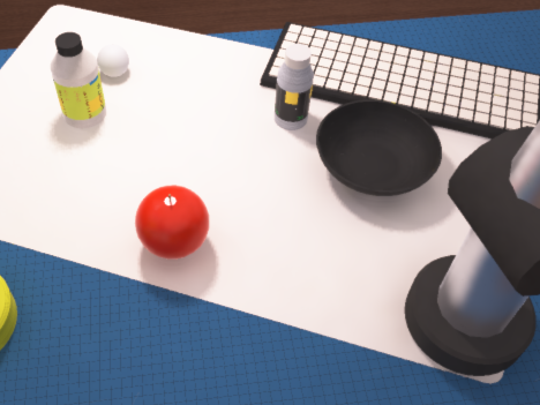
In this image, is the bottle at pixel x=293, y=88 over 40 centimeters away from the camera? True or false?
true

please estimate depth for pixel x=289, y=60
74.6 centimeters

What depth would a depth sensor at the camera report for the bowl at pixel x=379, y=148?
80.7 centimeters

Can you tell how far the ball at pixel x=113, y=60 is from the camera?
83.3 centimeters

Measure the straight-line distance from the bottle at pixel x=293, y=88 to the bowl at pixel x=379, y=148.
13.2 centimeters

